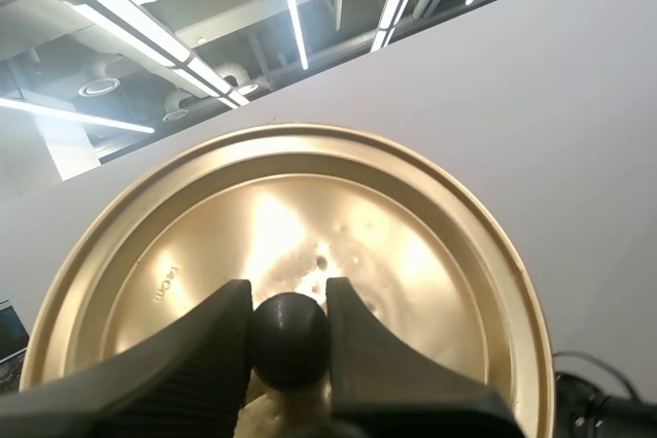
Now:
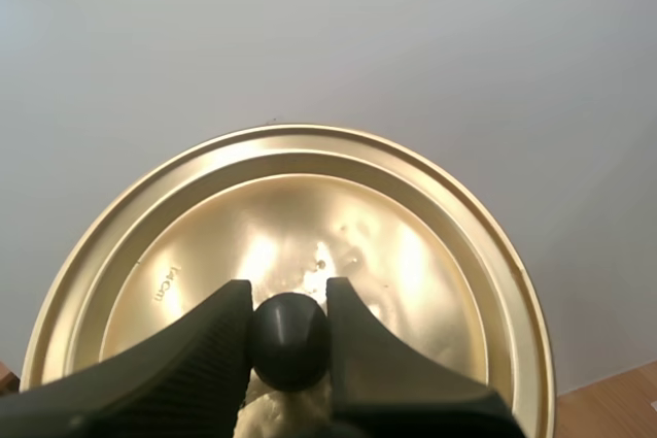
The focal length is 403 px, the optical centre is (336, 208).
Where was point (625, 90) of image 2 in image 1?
[606, 224]
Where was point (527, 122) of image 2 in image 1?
[529, 248]
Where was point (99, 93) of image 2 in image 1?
hidden
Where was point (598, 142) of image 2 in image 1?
[591, 265]
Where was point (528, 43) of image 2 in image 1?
[523, 190]
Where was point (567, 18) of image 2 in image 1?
[551, 172]
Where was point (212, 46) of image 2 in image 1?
hidden
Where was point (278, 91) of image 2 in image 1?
hidden
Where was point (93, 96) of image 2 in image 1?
hidden
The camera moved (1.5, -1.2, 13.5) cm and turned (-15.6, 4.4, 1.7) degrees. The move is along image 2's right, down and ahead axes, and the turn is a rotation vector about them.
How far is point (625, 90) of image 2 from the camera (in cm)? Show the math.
Same point in image 1: (606, 224)
Lens distortion: small
Without the rotation = (606, 224) rotated by (15.6, -4.4, -1.7) degrees = (569, 107)
Parallax in x = 569 - 625 = -56 px
Pixels from centre = 569 - 336 = 233 px
Depth = (focal length * move right - pixels from centre * move ahead) / parallax = (403 * 1.5 - 233 * 13.5) / (-56) = (604.5 - 3145.5) / (-56) = -2541 / (-56) = 45.4 cm
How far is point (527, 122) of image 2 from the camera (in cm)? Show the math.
Same point in image 1: (529, 248)
Lens distortion: small
Without the rotation = (529, 248) rotated by (15.6, -4.4, -1.7) degrees = (494, 133)
Parallax in x = 494 - 527 = -33 px
Pixels from centre = 494 - 336 = 158 px
Depth = (focal length * move right - pixels from centre * move ahead) / parallax = (403 * 1.5 - 158 * 13.5) / (-33) = (604.5 - 2133) / (-33) = -1528.5 / (-33) = 46.3 cm
